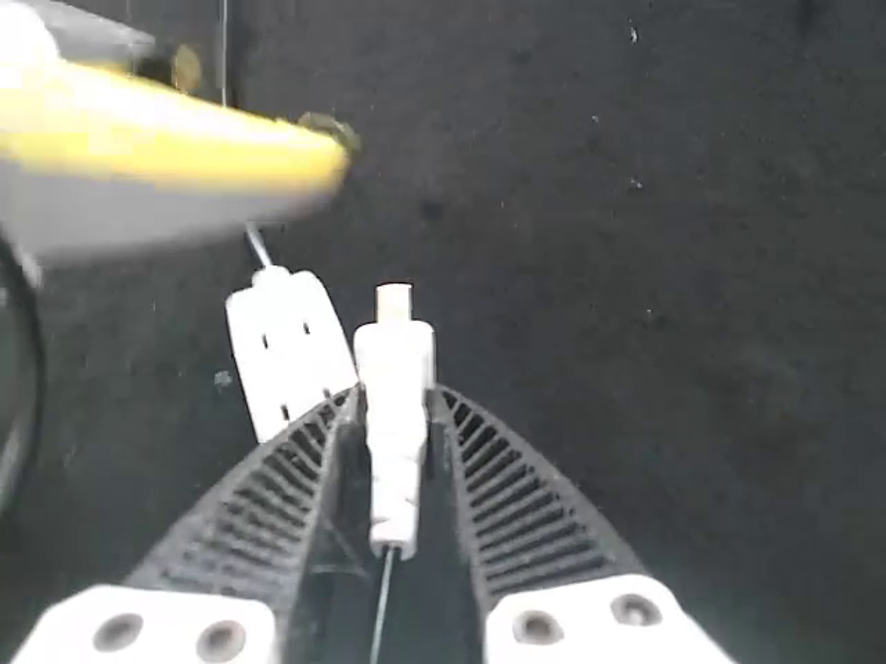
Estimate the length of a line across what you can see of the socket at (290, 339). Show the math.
Actual size ~ 3.1 cm
Edges: (234, 356), (340, 325)
Size in pixels = sqrt((340 - 234)**2 + (356 - 325)**2) = 110 px
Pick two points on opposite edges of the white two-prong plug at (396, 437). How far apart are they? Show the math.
Actual size ~ 5.0 cm
Edges: (392, 284), (399, 548)
Size in pixels = sqrt((399 - 392)**2 + (548 - 284)**2) = 264 px
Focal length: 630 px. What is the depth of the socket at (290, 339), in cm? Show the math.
Distance = focal length * actual size / size in pixels = 630 * 3.1 / 110 = 17.8 cm
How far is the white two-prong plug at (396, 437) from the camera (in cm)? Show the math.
Distance = focal length * actual size / size in pixels = 630 * 5.0 / 264 = 11.9 cm
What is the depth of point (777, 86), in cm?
21.9
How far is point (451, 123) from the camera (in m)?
0.215
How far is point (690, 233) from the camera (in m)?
0.203
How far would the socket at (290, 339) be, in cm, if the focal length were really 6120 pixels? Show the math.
Distance = focal length * actual size / size in pixels = 6120 * 3.1 / 110 = 172.5 cm
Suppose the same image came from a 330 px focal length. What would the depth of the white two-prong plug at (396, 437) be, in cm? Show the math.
Distance = focal length * actual size / size in pixels = 330 * 5.0 / 264 = 6.2 cm
